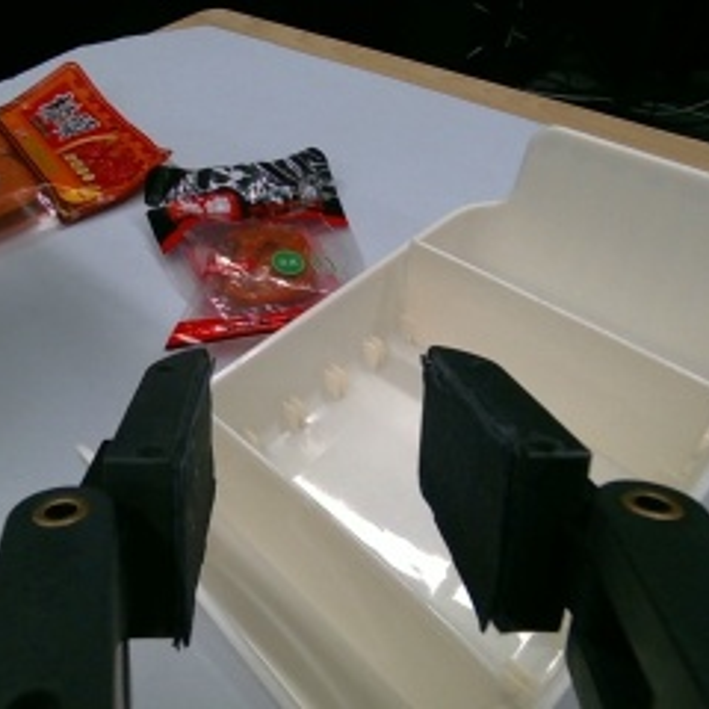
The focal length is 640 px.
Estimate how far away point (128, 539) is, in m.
0.072
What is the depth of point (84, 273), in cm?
37.4
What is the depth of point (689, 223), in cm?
24.3
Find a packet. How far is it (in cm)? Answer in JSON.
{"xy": [246, 220], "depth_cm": 37.2}
